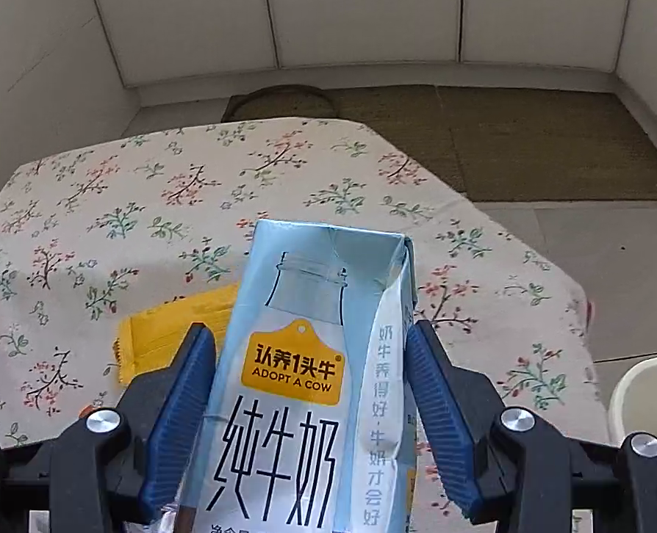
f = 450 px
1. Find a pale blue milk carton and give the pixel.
column 299, row 443
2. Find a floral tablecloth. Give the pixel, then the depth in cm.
column 144, row 206, 38.8cm
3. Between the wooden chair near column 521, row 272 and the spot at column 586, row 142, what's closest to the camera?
I don't see any wooden chair in this image.
